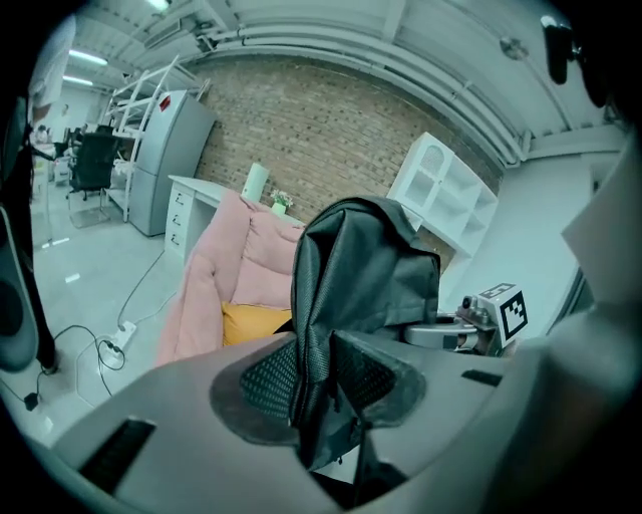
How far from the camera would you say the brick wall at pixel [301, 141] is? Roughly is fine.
I'd say 126 centimetres.
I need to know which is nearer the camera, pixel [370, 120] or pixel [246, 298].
Pixel [246, 298] is nearer.
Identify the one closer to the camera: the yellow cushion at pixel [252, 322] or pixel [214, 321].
pixel [214, 321]
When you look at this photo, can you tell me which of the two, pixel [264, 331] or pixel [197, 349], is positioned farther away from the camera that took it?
The more distant is pixel [264, 331].
